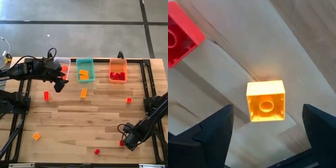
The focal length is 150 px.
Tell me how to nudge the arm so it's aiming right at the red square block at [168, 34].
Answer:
7.4 centimetres to the left, 5.2 centimetres up.
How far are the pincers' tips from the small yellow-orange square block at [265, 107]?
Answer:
2.7 centimetres.
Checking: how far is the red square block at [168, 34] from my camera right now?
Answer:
10.9 centimetres.
